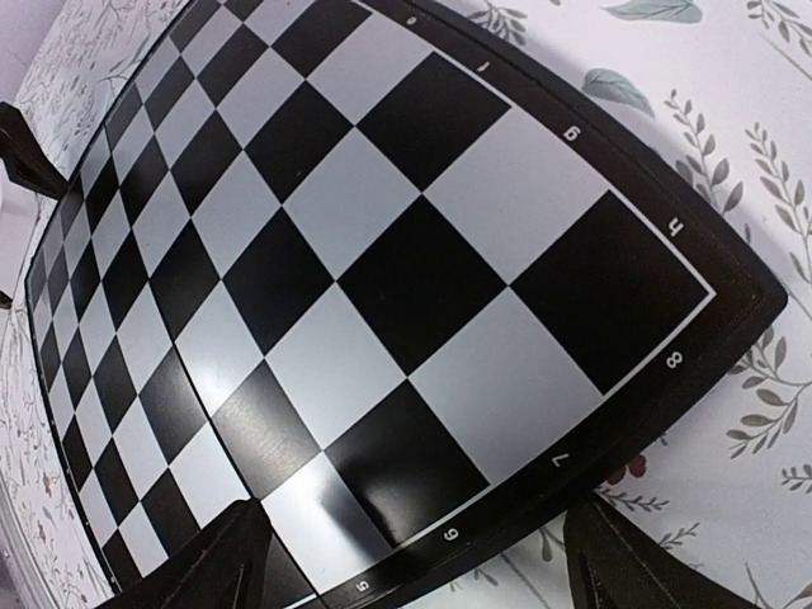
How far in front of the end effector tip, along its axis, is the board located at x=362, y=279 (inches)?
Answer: About 1.7 in along the axis.
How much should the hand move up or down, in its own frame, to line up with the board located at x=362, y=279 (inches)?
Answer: The gripper should go 1.7 in up.
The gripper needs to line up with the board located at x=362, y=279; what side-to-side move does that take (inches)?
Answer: From here, 0.5 in to the left.
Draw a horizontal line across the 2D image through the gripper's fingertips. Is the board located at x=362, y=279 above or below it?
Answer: The board located at x=362, y=279 appears above the gripper's fingertips in the 2D image.
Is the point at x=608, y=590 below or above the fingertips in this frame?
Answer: In the frame, the point at x=608, y=590 is below the fingertips.
